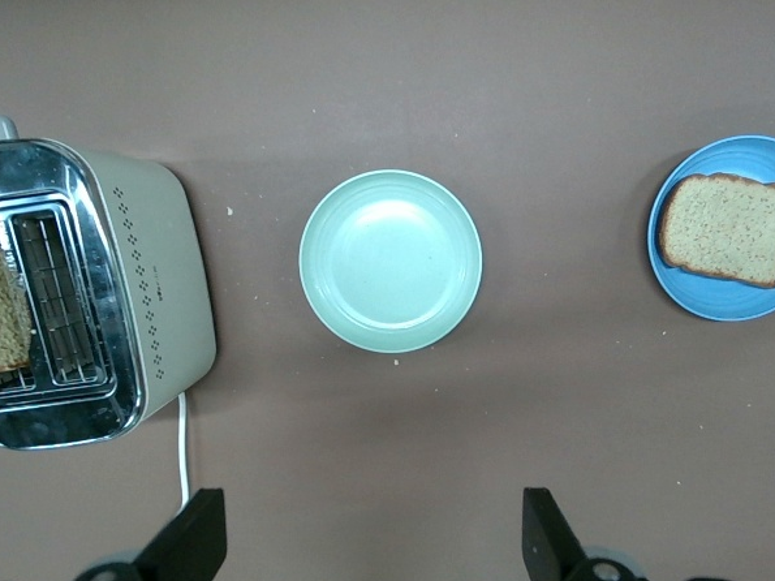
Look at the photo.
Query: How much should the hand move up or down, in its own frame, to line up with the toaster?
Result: 5.1 cm up
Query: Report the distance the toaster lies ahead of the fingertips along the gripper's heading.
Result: 23.5 cm
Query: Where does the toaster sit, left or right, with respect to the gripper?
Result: left
